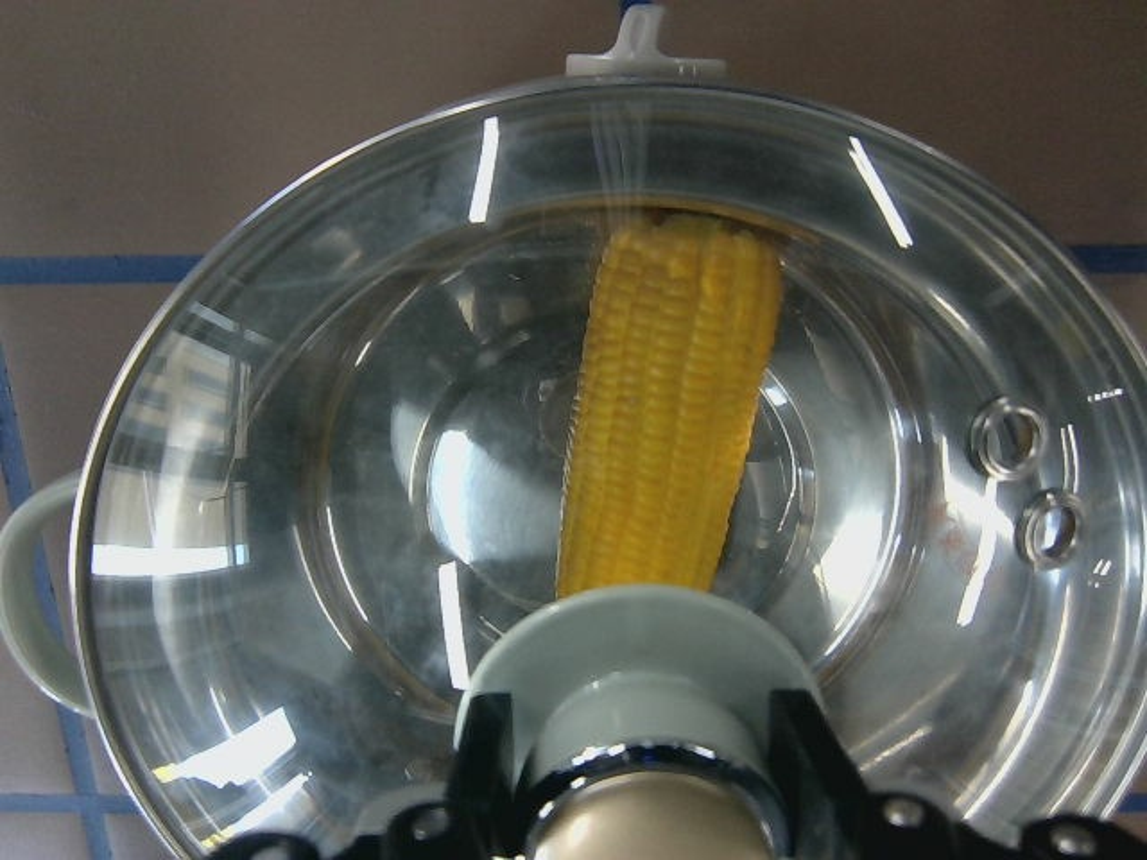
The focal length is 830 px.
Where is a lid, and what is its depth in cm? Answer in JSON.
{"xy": [323, 466], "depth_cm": 23.5}
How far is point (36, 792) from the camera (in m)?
0.370
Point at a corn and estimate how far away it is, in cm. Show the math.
Pixel: (672, 412)
Edge pixels: (575, 396), (753, 428)
Apparent size = √((753 − 575)² + (428 − 396)²) = 181 px
Actual size ≈ 4.9 cm
Depth = focal length × actual size ÷ apparent size = 830 × 4.9 ÷ 181 = 22.5 cm
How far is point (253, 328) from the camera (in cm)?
17.5
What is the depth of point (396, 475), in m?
0.271
